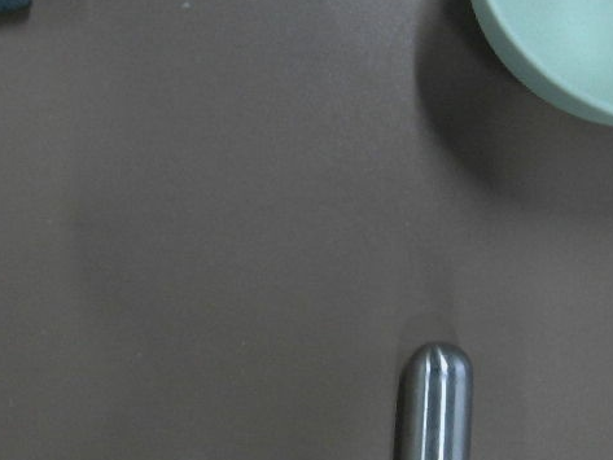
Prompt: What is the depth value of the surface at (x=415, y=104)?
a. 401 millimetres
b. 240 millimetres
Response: b

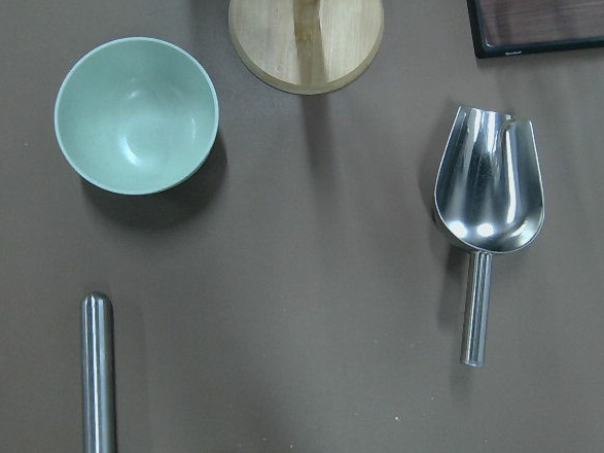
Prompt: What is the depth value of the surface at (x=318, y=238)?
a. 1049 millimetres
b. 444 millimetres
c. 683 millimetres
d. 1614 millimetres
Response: b

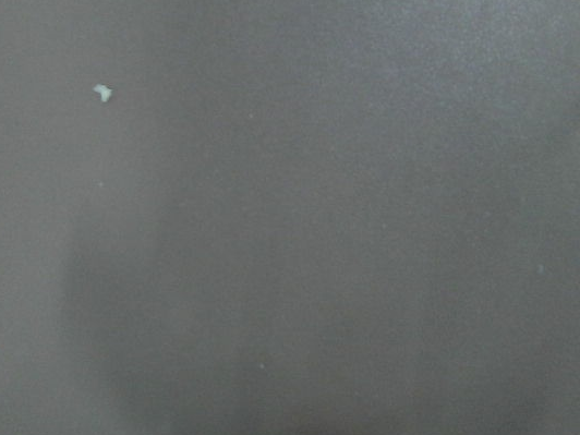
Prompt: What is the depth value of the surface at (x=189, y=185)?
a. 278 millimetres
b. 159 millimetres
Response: b

